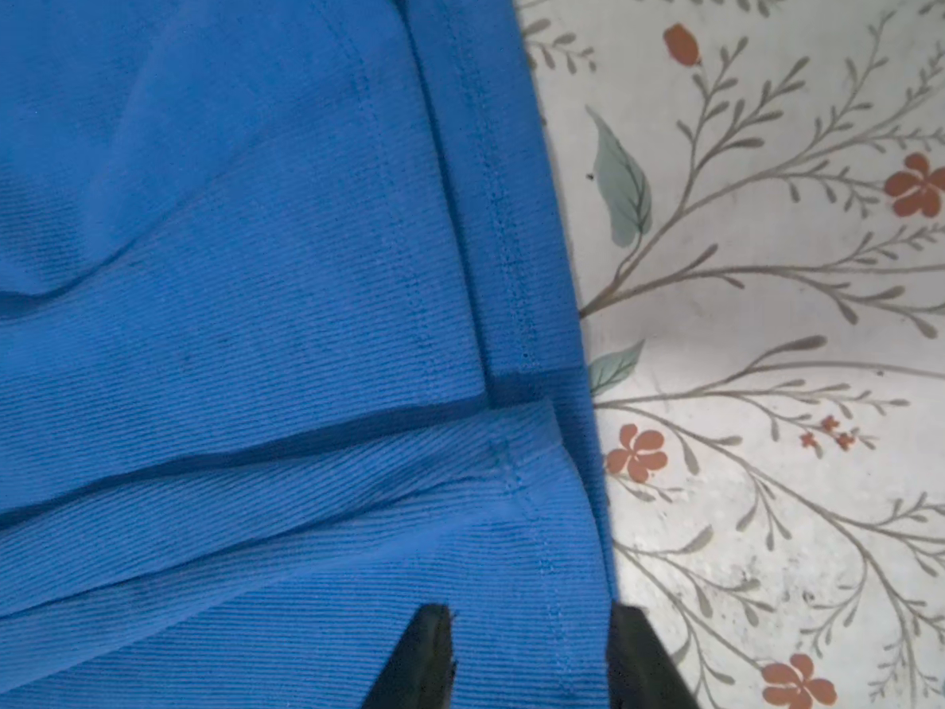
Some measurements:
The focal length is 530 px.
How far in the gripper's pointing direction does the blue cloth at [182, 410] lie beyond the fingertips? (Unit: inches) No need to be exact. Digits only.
3
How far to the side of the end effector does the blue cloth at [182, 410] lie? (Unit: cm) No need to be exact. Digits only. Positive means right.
-10
